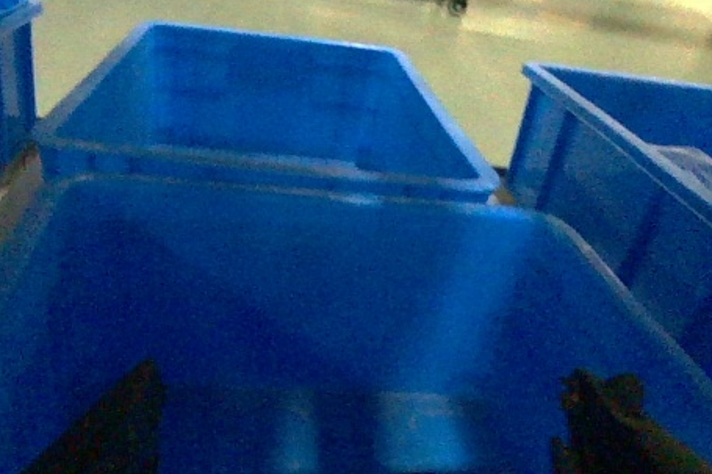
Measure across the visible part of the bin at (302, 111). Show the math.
True size: about 32.0 cm
Edge pixels: (67, 97), (451, 120)
Size in pixels = sqrt((451 - 67)^2 + (120 - 97)^2) = 385 px
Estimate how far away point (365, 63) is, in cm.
79.3
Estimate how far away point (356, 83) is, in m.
0.808
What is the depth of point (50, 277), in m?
0.334
